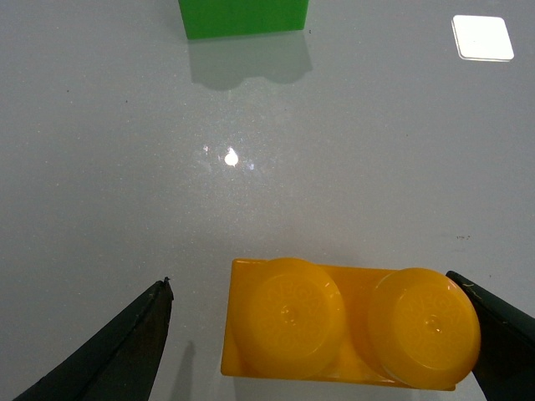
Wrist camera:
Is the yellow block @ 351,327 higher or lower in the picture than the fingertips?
In the picture, the yellow block @ 351,327 appears lower than the fingertips.
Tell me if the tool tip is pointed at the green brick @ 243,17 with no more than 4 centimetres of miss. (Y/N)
N.
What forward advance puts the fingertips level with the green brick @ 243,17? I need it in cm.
11.9 centimetres more.
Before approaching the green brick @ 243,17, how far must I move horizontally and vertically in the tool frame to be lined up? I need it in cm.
Move the gripper 2.1 centimetres to the left and 6.8 centimetres up.
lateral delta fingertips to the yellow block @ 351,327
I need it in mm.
12 millimetres to the right, approximately.
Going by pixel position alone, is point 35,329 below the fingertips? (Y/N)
Y.
